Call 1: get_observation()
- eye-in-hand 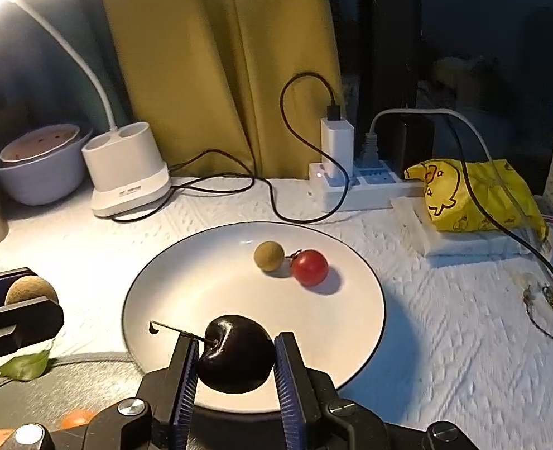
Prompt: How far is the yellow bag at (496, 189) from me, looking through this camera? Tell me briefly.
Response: Somewhere near 276 mm.

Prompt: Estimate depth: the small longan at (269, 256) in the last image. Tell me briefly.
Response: 272 mm or so.

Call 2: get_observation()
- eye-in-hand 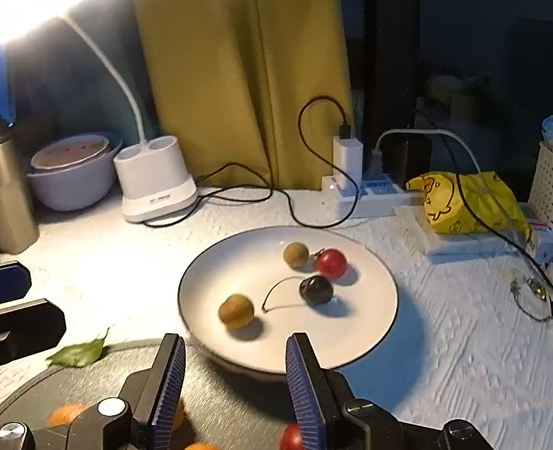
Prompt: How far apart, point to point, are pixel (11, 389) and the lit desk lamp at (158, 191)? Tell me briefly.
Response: Around 314 mm.

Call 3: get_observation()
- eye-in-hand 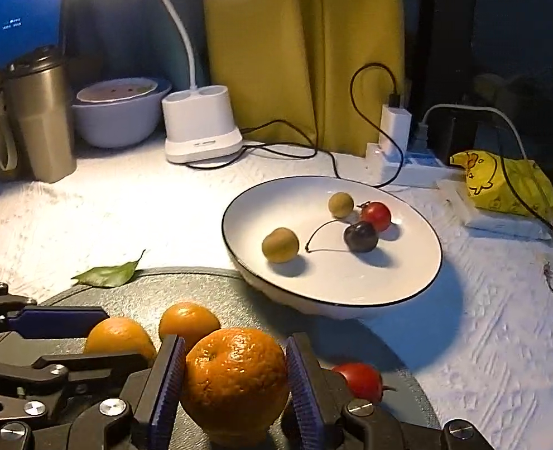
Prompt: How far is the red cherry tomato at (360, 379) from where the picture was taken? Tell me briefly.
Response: Roughly 161 mm from the viewpoint.

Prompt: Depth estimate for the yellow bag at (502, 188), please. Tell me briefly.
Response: Its depth is about 305 mm.

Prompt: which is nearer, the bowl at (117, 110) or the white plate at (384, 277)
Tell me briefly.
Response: The white plate is nearer.

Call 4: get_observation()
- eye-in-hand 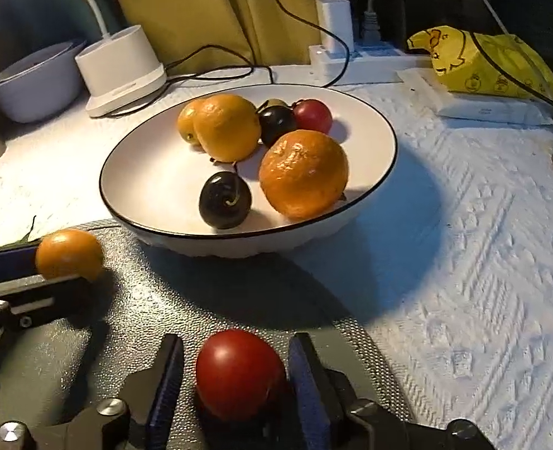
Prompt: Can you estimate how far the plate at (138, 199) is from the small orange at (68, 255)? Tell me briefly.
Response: My estimate is 63 mm.

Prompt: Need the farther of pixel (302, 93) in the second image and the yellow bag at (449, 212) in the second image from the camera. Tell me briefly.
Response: Pixel (302, 93) in the second image, it's more distant.

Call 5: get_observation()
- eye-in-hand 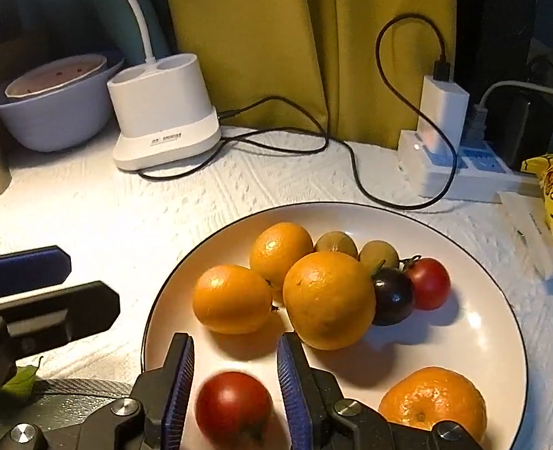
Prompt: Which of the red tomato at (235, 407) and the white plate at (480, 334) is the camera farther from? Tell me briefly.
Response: Farther: the white plate

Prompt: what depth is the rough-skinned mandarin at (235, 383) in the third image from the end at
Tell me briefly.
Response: It's 107 mm away.

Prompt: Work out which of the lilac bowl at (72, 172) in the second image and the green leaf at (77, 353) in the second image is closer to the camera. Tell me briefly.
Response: The green leaf is closer to the camera.

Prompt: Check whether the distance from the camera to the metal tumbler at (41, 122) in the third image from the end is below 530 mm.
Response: yep

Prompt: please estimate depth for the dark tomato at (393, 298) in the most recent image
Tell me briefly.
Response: Roughly 152 mm.

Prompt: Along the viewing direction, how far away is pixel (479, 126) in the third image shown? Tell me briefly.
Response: It's 361 mm away.

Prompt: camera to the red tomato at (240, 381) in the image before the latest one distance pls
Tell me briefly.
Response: Somewhere near 99 mm.

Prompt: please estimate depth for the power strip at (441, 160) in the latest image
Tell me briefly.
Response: Maybe 256 mm.

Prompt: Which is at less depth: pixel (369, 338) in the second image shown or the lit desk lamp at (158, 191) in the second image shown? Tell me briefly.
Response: Pixel (369, 338) in the second image shown is in front.

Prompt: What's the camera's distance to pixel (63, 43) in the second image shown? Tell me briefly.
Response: Somewhere near 408 mm.

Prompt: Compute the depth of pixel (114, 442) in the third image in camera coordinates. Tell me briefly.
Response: It's 62 mm away.

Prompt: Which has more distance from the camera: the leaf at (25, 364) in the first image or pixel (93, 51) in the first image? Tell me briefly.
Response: It would be pixel (93, 51) in the first image.

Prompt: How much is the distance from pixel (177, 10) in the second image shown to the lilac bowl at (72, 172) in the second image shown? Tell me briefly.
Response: It's about 239 mm.

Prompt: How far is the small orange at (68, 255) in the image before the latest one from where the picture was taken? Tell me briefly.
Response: It's about 141 mm away.

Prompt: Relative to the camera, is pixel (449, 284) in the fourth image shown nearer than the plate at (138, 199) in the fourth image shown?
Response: yep

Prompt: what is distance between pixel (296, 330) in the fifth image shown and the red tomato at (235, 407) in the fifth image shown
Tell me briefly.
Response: It comes to 47 mm.

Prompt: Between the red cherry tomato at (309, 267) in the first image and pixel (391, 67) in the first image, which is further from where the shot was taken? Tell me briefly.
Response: The farther one is pixel (391, 67) in the first image.

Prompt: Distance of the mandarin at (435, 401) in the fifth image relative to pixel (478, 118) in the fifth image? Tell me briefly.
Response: Roughly 261 mm in a straight line.

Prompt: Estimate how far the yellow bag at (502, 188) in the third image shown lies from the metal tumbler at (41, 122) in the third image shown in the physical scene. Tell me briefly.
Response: It's about 515 mm.

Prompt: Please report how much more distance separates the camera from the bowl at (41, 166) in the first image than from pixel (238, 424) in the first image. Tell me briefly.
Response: Depth difference is 162 mm.

